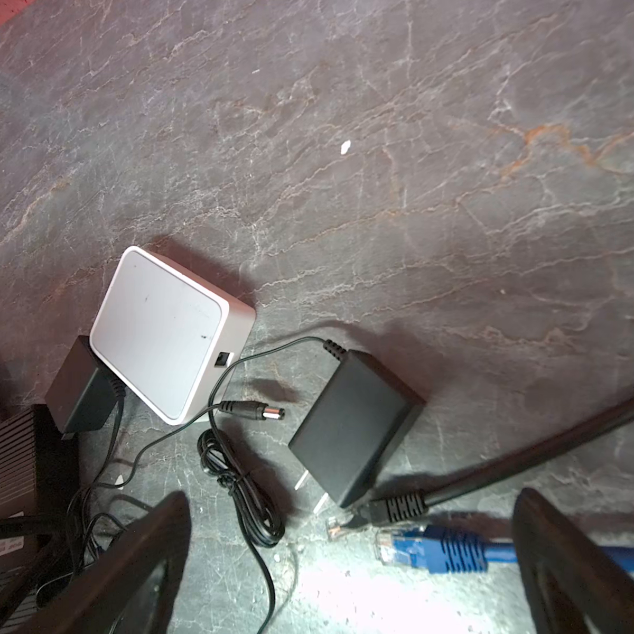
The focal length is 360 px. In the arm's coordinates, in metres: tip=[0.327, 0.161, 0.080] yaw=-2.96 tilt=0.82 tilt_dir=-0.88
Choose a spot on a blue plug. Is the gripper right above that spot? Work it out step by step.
Blue plug: at (422, 551)
Going straight down, the gripper lands at: (417, 466)
Error right in the image ~ 0.003 m
Error up in the image ~ -0.027 m
Image right, in the arm's axes = (cos(yaw), sin(yaw)) = (cos(-2.96), sin(-2.96)) = (-0.984, -0.181)
Image up, in the arm's axes = (-sin(yaw), cos(yaw)) = (0.181, -0.984)
Move = error right * image right + error up * image up = 0.003 * (-0.984, -0.181) + (-0.027) * (0.181, -0.984) = (-0.008, 0.026) m
Goal = tip + move = (0.327, 0.161) + (-0.008, 0.026) = (0.319, 0.187) m
Distance to move = sqrt((-0.008)**2 + 0.026**2) = 0.027 m
Lined up (within 0.02 m)? 0.027 >= 0.02, so no
